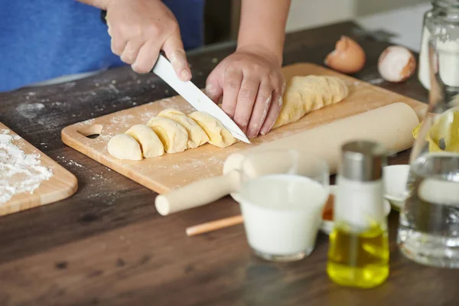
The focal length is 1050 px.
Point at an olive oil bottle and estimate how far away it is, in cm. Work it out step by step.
Pixel: (359, 219)
Endpoints: (357, 287), (362, 141)
Span in pixels = sqrt((362 - 357)**2 + (287 - 141)**2) = 146 px
True span ~ 16.3 cm
Depth = focal length * true span / span in pixels = 1050 * 16.3 / 146 = 117.2 cm
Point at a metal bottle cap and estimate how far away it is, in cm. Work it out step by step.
Pixel: (362, 161)
Endpoints: (342, 164), (386, 158)
Span in pixels = sqrt((386 - 342)**2 + (164 - 158)**2) = 44 px
True span ~ 4.9 cm
Depth = focal length * true span / span in pixels = 1050 * 4.9 / 44 = 116.9 cm
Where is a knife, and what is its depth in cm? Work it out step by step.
Pixel: (192, 94)
Endpoints: (100, 14), (249, 143)
Span in pixels = sqrt((249 - 100)**2 + (143 - 14)**2) = 197 px
True span ~ 30.4 cm
Depth = focal length * true span / span in pixels = 1050 * 30.4 / 197 = 162.0 cm
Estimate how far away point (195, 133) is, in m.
1.529
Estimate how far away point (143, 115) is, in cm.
167.1
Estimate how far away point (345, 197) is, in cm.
116.5
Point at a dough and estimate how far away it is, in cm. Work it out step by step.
Pixel: (310, 96)
Endpoints: (272, 127), (343, 81)
Span in pixels = sqrt((343 - 272)**2 + (127 - 81)**2) = 85 px
True span ~ 13.7 cm
Depth = focal length * true span / span in pixels = 1050 * 13.7 / 85 = 169.2 cm
